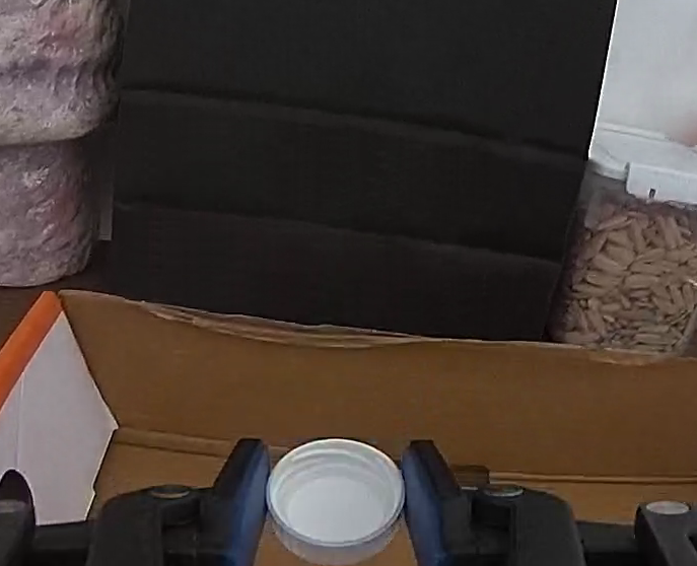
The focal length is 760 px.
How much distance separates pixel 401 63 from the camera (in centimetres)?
38.4

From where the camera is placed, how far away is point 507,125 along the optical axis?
39.2 centimetres

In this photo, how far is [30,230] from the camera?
16.83 inches

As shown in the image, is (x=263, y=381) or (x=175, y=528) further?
(x=263, y=381)

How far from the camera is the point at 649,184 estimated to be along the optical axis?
1.309ft

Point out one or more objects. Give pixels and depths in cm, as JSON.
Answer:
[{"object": "vase", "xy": [15, 70], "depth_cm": 37.0}, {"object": "black paper bag", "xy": [374, 49], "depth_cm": 38.1}]

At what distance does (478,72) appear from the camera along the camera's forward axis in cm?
38.2

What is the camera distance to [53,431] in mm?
261

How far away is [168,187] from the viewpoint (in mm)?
409

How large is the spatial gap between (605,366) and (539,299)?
12.0cm

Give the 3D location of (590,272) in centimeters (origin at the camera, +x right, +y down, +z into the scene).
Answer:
(14.4, -0.6, 43.4)

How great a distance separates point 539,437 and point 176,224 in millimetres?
226

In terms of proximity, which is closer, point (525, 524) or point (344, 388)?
point (525, 524)

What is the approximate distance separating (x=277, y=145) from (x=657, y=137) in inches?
11.01

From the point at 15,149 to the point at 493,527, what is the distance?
38.4 cm

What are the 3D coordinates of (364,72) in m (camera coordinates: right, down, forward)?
(0.009, -0.110, 0.386)

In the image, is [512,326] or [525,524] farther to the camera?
[512,326]

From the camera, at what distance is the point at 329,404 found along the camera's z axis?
1.037 feet
